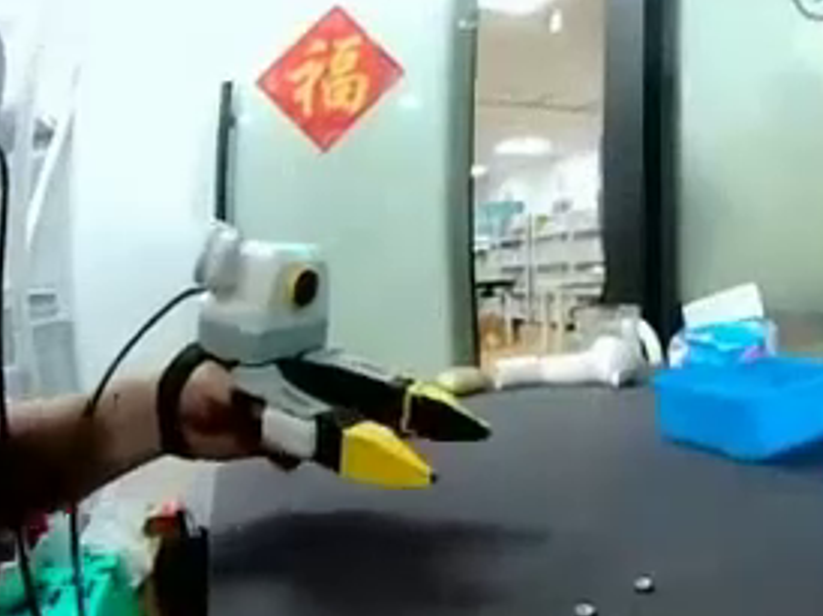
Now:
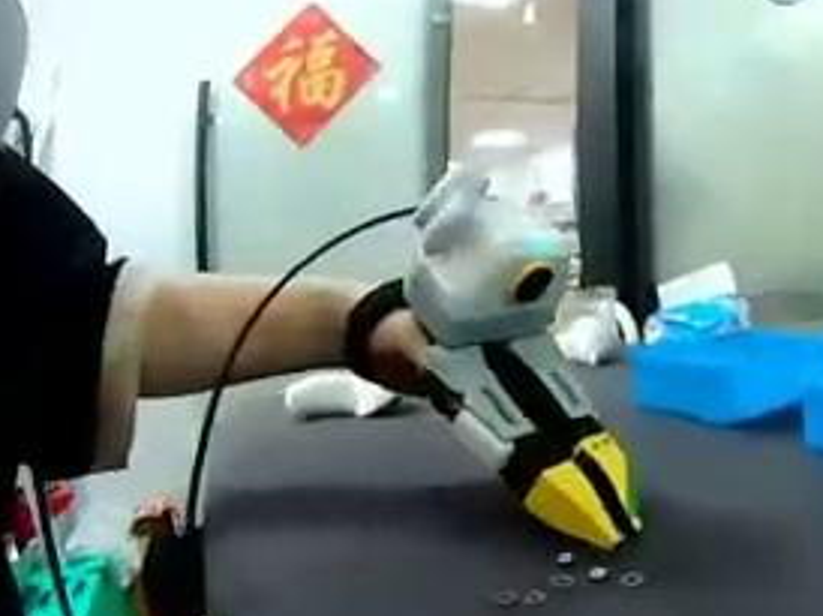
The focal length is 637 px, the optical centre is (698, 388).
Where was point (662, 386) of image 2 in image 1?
[687, 416]
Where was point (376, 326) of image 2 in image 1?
moved
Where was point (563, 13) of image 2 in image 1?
[589, 22]
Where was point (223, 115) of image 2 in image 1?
[246, 117]
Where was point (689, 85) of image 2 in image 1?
[717, 100]
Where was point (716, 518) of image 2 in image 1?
[740, 569]
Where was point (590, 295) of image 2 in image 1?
[612, 313]
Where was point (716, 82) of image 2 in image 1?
[745, 98]
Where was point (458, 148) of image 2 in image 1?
[481, 155]
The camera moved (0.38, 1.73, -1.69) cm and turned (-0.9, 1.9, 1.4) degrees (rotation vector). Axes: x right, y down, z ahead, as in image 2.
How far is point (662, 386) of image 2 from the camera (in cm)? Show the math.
In image 1: (687, 416)
Lens distortion: small
Without the rotation = (687, 416) rotated by (0.9, -1.9, -1.4) degrees = (666, 407)
Shift in y = 407 - 386 = 21 px
Pixels from centre = 407 - 388 = 19 px
Depth = (focal length * move down - pixels from centre * move ahead) / shift = (637 * 1.73 - 19 * (-1.69)) / 21 = (1102.01 - (-32.11)) / 21 = 1134.12 / 21 = 54.0 cm
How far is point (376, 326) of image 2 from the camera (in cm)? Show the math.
In image 1: it moved, so can't triangulate
Depth by eye: about 32.1 cm
